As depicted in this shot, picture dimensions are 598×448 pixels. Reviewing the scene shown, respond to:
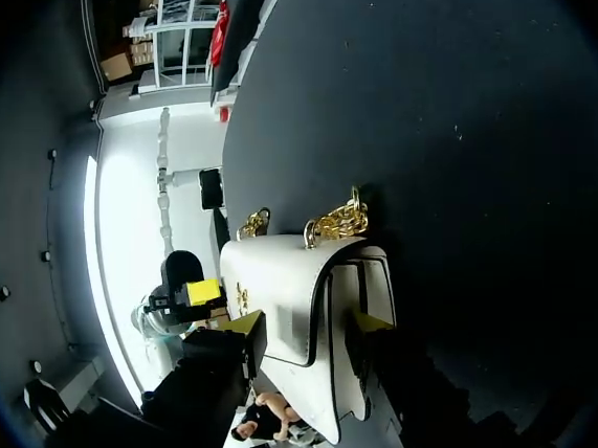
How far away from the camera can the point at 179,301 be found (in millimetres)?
261

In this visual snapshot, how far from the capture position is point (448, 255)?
82 millimetres

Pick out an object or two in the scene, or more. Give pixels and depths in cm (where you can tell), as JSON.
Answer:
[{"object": "bag", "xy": [292, 284], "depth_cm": 10.4}, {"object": "gold chain", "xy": [337, 222]}]

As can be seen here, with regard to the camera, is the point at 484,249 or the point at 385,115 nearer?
the point at 484,249

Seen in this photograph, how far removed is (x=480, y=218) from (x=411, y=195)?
0.038 m

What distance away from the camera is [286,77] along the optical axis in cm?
20.2

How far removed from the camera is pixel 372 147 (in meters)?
0.118

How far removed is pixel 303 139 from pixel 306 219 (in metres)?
0.073

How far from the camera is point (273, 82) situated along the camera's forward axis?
234mm

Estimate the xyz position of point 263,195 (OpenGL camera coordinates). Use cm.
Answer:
(-5.1, 4.1, -31.3)

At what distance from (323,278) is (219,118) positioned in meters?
3.759

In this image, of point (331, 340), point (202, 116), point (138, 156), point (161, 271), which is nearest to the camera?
point (331, 340)

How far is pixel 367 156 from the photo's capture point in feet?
0.403

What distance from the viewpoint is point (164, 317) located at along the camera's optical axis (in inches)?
11.77

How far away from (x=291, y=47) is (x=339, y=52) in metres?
0.096

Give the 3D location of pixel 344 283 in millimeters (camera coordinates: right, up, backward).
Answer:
(20, -27, -97)

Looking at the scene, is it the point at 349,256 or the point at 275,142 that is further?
the point at 275,142

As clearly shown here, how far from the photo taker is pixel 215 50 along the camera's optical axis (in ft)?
2.412
